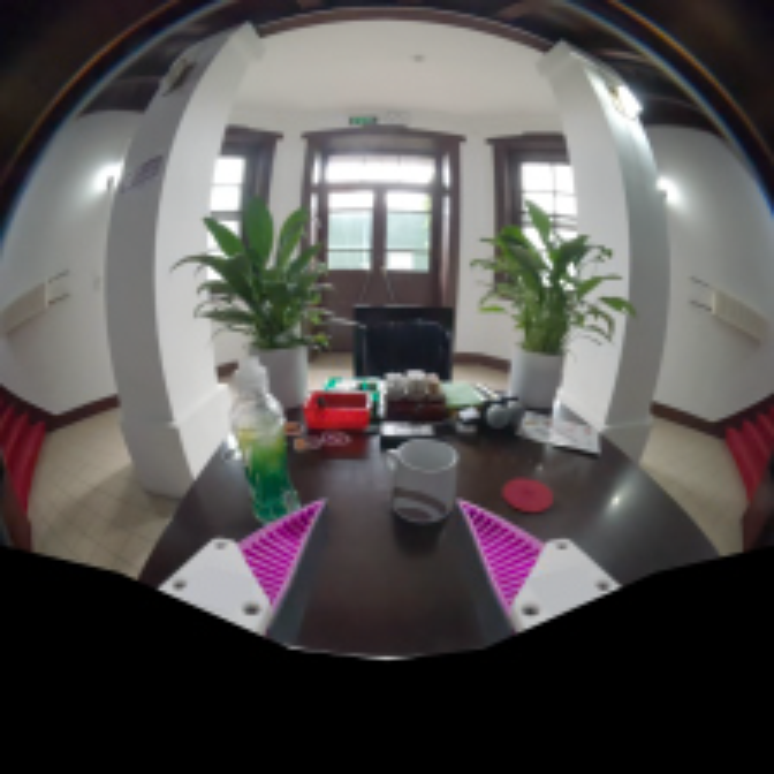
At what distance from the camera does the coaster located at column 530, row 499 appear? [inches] 16.6 inches, roughly.
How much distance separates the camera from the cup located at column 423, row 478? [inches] Close to 14.6 inches.
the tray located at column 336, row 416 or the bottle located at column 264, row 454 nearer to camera It looks like the bottle is nearer.
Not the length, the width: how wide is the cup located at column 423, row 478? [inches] About 3.1 inches, judging by the image.
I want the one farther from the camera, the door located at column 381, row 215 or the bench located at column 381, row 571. Looks like the door.
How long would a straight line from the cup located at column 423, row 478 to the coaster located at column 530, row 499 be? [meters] 0.201 meters
